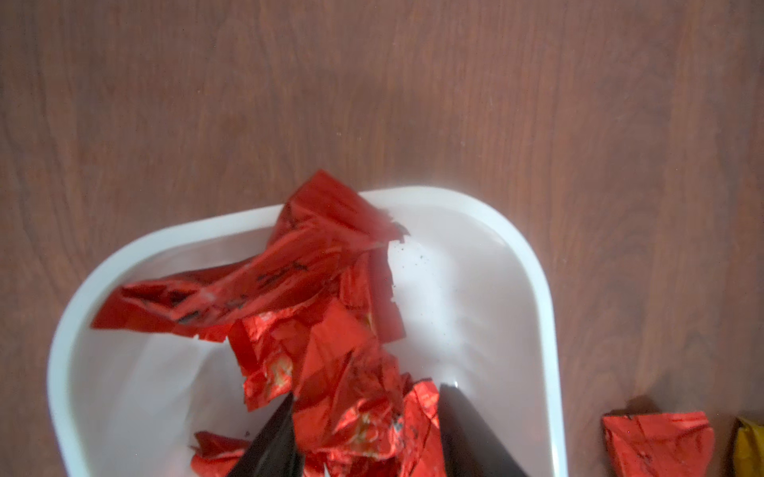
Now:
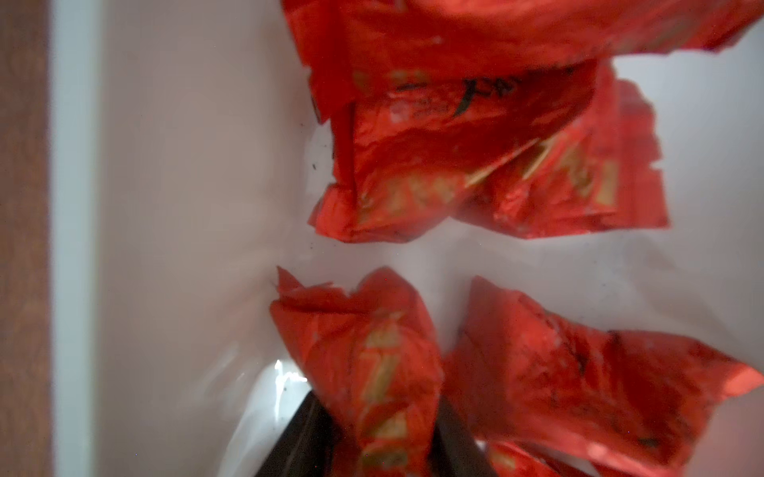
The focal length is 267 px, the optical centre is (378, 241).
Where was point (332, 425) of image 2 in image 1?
moved
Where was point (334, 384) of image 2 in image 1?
moved
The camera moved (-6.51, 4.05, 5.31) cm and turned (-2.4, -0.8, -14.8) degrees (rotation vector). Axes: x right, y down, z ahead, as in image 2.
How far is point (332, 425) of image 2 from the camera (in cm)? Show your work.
Match in image 1: it moved, so can't triangulate
Depth ≈ 7.5 cm
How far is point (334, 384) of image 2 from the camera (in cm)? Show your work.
Match in image 1: it moved, so can't triangulate
Depth ≈ 6.2 cm
